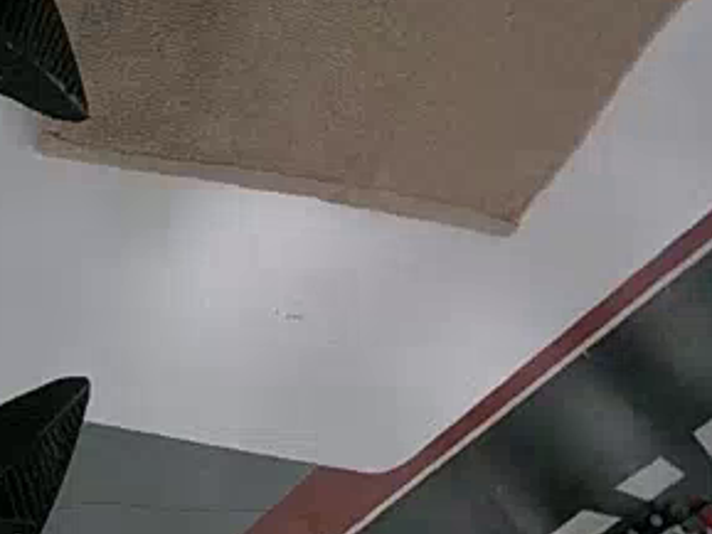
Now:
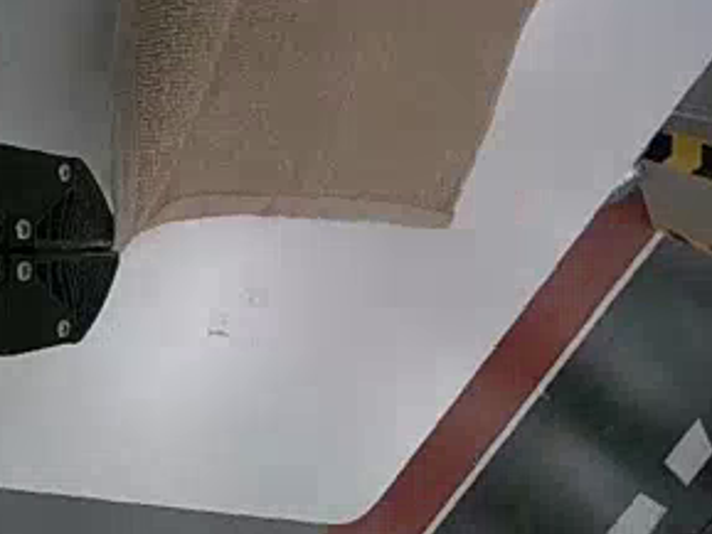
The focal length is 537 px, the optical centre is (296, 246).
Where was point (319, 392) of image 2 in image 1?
[371, 369]
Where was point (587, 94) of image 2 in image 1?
[708, 111]
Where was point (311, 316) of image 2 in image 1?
[377, 306]
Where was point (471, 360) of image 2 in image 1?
[522, 351]
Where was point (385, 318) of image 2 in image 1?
[446, 311]
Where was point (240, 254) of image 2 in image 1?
[320, 251]
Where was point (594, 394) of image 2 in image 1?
[636, 361]
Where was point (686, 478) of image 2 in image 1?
out of view
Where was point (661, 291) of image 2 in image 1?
out of view
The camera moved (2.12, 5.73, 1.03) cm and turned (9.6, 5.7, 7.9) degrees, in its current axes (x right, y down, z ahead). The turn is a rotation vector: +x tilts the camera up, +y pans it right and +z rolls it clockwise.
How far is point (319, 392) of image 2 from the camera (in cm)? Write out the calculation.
Match in image 1: (371, 369)
Lens distortion: small
Corrected for the turn = (371, 369) rotated by (-9.6, -5.7, -7.9) degrees = (343, 458)
Parallax in y = 458 − 392 = 66 px
Pixels from centre = 458 − 246 = 212 px
Depth = (focal length × move down − pixels from centre × move ahead) / parallax = (537 × 5.73 − 212 × 1.03) / 66 = (3077.01 − 218.36) / 66 = 2858.65 / 66 = 43.3 cm
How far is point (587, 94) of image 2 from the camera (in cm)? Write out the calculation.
Match in image 1: (708, 111)
Lens distortion: small
Corrected for the turn = (708, 111) rotated by (-9.6, -5.7, -7.9) degrees = (603, 163)
Parallax in y = 163 − 94 = 69 px
Pixels from centre = 163 − 246 = -83 px
Depth = (focal length × move down − pixels from centre × move ahead) / parallax = (537 × 5.73 − (-83) × 1.03) / 69 = (3077.01 − (-85.49)) / 69 = 3162.5 / 69 = 45.8 cm
